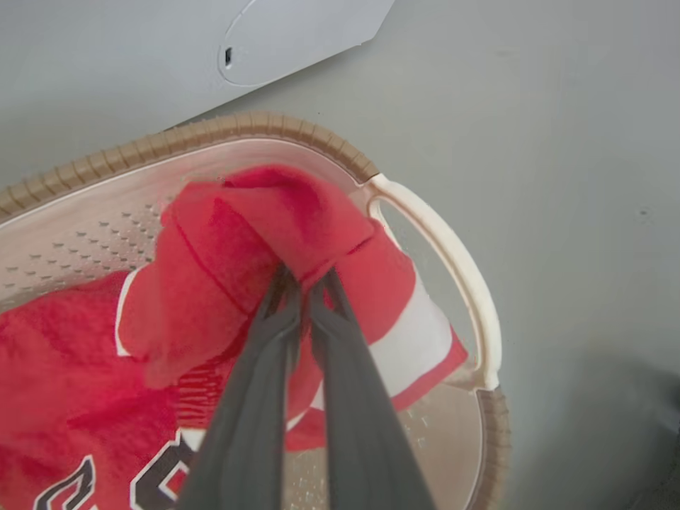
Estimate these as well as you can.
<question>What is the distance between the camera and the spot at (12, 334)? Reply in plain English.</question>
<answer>The distance from the camera to the spot at (12, 334) comes out to 18.7 cm.</answer>
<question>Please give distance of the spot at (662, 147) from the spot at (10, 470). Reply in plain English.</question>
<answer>The real-world distance between the spot at (662, 147) and the spot at (10, 470) is approximately 69.4 cm.</answer>
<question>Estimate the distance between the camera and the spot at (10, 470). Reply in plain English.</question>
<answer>Along the camera's viewing axis, the spot at (10, 470) is 18.4 cm out.</answer>
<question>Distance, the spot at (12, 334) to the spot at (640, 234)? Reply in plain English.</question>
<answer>The distance from the spot at (12, 334) to the spot at (640, 234) is 59.6 cm.</answer>
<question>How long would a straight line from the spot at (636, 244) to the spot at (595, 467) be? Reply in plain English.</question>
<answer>The spot at (636, 244) and the spot at (595, 467) are 25.4 cm apart.</answer>
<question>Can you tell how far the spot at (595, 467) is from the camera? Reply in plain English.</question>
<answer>The spot at (595, 467) lies at roughly 39.2 cm from the camera.</answer>
